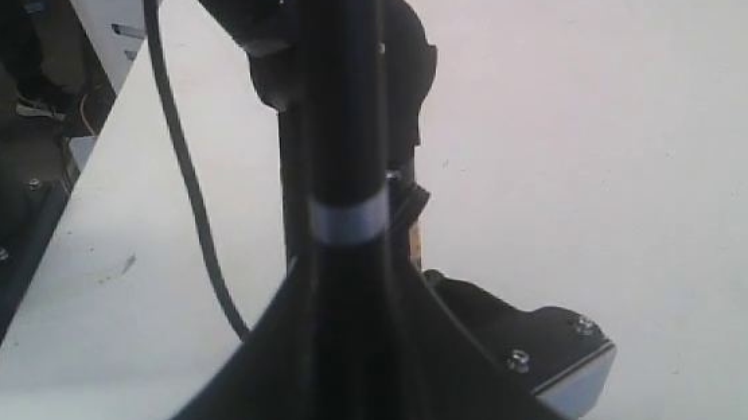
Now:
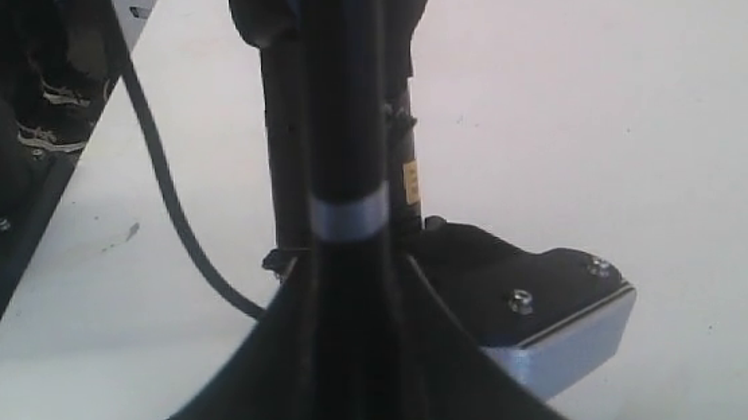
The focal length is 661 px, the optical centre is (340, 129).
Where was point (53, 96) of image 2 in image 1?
[26, 108]
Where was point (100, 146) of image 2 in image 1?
[95, 175]
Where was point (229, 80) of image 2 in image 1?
[223, 114]
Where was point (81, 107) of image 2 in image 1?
[55, 120]
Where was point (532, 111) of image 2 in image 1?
[516, 159]
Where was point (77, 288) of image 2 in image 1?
[73, 320]
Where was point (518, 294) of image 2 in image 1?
[516, 354]
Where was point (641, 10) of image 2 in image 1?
[618, 64]
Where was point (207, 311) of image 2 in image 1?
[204, 347]
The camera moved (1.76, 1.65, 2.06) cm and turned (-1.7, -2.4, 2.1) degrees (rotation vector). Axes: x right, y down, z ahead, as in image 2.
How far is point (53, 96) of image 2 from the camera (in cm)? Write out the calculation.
In image 1: (26, 108)
Lens distortion: small
With the camera's turn undone = (26, 108) rotated by (1.7, 2.4, -2.1) degrees = (58, 100)
Shift in x = 58 - 53 = 5 px, too small to triangulate
Estimated depth: about 285.9 cm
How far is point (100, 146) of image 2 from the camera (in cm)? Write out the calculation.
In image 1: (95, 175)
Lens distortion: small
With the camera's turn undone = (95, 175) rotated by (1.7, 2.4, -2.1) degrees = (128, 163)
Shift in x = 128 - 100 = 28 px
Pixels from centre = 128 - 340 = -212 px
Depth = (focal length * move right - pixels from centre * move ahead) / shift = (661 * 1.76 - (-212) * 2.06) / 28 = (1163.36 - (-436.72)) / 28 = 1600.08 / 28 = 57.1 cm
